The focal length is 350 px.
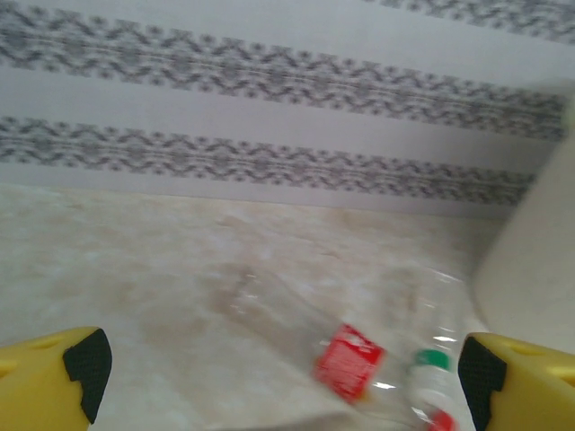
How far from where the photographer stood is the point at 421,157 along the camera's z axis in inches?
22.16

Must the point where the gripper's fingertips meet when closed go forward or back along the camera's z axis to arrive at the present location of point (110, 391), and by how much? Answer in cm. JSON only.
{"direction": "forward", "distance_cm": 22.3}

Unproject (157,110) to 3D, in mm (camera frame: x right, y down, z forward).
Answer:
(-163, -141, 462)

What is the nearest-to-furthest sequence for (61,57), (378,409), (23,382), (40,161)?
(23,382)
(378,409)
(61,57)
(40,161)

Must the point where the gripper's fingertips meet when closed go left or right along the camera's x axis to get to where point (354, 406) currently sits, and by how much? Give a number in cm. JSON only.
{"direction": "right", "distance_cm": 7.1}

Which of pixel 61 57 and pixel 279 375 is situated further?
pixel 61 57

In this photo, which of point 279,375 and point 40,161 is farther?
point 40,161

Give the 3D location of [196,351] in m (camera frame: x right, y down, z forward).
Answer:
(-0.087, 0.136, 0.360)

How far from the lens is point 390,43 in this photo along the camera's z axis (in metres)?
0.446

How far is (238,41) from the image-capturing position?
16.66 inches

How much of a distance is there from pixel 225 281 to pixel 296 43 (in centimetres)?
30.5

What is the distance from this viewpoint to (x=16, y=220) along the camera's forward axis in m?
0.451

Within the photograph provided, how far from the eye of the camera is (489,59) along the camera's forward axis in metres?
0.475

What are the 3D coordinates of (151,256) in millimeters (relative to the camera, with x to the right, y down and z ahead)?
(-165, 48, 447)

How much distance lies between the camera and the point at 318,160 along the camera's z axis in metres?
0.542

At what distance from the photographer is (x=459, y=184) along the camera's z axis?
1.989 feet

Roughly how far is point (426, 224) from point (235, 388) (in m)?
0.434

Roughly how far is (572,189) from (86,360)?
431mm

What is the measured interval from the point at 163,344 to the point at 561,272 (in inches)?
16.37

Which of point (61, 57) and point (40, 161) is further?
point (40, 161)

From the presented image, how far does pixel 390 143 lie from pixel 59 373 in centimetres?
53.2

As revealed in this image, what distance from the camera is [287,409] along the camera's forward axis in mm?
332

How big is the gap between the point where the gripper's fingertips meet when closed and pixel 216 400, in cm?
27.7

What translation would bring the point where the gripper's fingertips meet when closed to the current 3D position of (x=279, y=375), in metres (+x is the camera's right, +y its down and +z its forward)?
(-0.002, 0.125, 0.263)

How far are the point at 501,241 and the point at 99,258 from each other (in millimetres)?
511

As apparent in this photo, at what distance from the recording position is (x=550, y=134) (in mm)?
563

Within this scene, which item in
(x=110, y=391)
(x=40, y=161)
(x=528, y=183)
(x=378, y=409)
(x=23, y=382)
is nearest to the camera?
(x=23, y=382)
